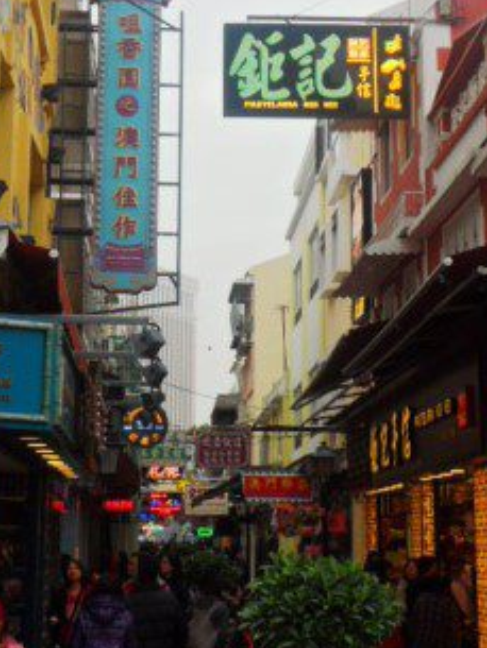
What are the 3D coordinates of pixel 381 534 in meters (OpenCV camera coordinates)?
(2.54, 3.85, 24.93)

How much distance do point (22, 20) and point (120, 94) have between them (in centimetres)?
245

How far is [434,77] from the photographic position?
2172cm

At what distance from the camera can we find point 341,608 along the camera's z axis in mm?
10058

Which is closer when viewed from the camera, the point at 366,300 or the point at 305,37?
the point at 305,37

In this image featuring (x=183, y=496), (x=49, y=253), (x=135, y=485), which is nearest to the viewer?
(x=49, y=253)

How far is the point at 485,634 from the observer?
50.5ft

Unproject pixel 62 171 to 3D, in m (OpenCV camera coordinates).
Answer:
(-2.85, -2.42, 20.96)

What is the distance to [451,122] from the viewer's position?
1984 cm

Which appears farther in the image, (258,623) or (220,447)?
(220,447)

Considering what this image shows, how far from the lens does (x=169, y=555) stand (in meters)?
21.3

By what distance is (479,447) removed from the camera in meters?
14.2

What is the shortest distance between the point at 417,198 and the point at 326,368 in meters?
3.16

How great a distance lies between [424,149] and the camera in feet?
70.6

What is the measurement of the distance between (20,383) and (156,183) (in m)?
6.75

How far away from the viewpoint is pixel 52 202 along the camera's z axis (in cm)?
2127

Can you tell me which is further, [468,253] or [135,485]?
[135,485]

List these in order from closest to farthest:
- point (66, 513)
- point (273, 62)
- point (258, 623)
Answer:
point (258, 623)
point (273, 62)
point (66, 513)

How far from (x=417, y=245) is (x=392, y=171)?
3.77 meters

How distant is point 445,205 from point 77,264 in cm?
872

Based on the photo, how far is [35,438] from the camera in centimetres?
1449

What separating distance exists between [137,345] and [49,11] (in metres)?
6.35

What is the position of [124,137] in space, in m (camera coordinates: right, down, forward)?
(-1.68, -2.64, 18.70)
